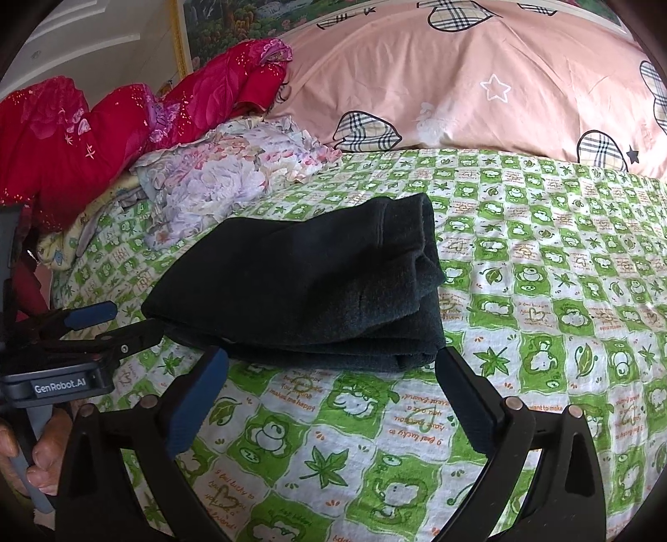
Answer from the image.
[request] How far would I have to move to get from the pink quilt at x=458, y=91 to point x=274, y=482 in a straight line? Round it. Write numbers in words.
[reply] Fifty-seven centimetres
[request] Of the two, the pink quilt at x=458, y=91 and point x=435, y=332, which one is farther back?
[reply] The pink quilt at x=458, y=91
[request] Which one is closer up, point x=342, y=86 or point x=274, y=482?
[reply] Point x=274, y=482
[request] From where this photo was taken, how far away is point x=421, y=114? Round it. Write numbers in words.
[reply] Forty-one centimetres
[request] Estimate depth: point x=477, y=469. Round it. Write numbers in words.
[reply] Nine centimetres
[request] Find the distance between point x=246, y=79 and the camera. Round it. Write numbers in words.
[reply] Forty-seven centimetres
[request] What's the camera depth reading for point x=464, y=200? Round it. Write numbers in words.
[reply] Thirty-one centimetres
